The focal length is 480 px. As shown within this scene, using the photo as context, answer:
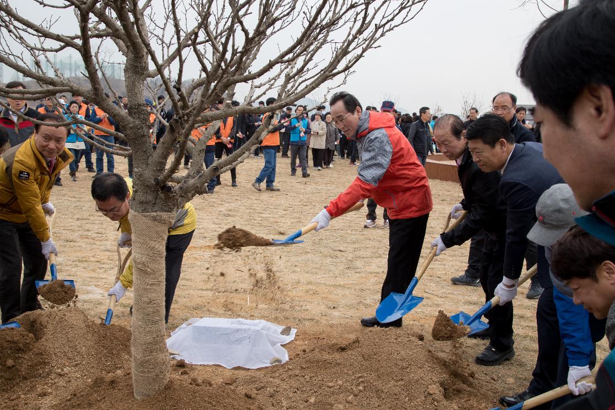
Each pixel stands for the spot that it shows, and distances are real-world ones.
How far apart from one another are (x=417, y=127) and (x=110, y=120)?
672cm

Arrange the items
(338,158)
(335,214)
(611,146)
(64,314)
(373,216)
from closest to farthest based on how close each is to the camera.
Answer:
(611,146) → (64,314) → (335,214) → (373,216) → (338,158)

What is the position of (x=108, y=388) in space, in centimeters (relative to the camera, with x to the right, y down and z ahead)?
(-114, 105, 268)

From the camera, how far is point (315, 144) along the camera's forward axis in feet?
53.9

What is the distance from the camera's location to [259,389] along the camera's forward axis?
9.74ft

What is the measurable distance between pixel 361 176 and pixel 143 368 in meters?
2.30

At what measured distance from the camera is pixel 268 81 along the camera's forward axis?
116 inches

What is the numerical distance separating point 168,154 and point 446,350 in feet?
9.23

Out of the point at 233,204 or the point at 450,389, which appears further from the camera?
the point at 233,204

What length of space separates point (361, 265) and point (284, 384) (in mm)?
3378

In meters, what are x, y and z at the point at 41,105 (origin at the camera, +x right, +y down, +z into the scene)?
(-6.18, -2.30, 10.85)

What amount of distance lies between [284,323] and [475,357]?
1.65 m

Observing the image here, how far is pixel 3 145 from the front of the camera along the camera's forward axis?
128 inches

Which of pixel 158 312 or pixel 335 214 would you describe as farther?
pixel 335 214

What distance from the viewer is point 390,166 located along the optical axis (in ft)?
13.3

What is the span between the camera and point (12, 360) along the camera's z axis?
9.95ft

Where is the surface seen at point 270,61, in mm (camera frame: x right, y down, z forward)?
(-162, -616, 2047)

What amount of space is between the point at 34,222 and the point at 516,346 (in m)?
4.13

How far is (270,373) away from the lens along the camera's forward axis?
3.29 metres

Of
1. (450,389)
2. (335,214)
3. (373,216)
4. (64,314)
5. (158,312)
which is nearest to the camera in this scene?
(158,312)

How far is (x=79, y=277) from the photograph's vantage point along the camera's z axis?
518 centimetres

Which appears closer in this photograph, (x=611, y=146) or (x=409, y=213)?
(x=611, y=146)

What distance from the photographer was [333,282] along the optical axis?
556 centimetres
